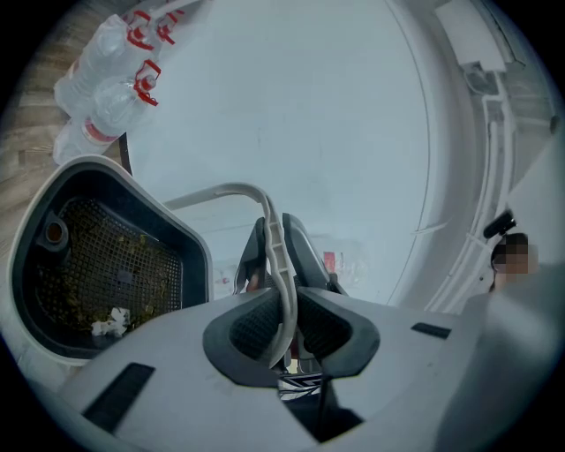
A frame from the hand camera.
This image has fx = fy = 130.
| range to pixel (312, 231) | 694 mm |
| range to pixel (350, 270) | 659 mm |
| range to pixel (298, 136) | 541 mm |
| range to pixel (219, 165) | 559 mm |
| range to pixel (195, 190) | 588 mm |
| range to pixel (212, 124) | 485 mm |
